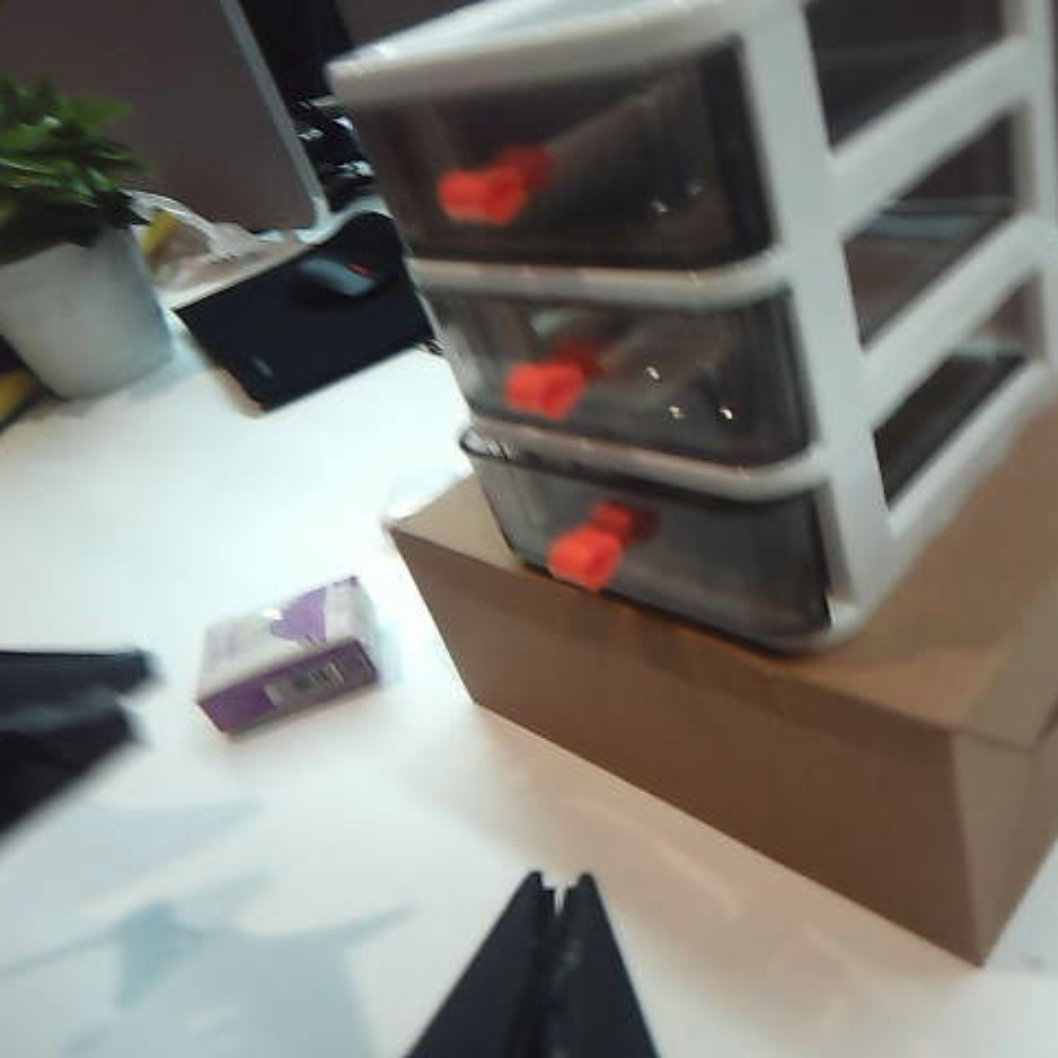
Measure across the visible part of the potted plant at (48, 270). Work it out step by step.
Real size ≈ 27.5 cm
Edges: (15, 82), (70, 394)
Size in pixels = sqrt((70 - 15)^2 + (394 - 82)^2) = 317 px
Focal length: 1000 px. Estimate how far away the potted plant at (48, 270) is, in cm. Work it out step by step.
Depth = focal length * real size / size in pixels = 1000 * 27.5 / 317 = 86.8 cm
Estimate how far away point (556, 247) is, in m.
0.247
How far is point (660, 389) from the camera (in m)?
0.254
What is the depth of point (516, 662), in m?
0.377
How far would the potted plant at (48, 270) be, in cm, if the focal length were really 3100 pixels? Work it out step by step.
Depth = focal length * real size / size in pixels = 3100 * 27.5 / 317 = 268.9 cm
